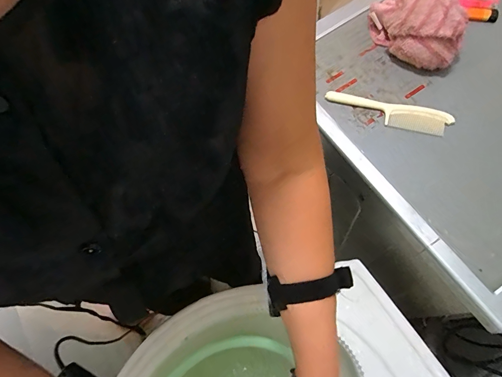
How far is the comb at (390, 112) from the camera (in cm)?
52.6
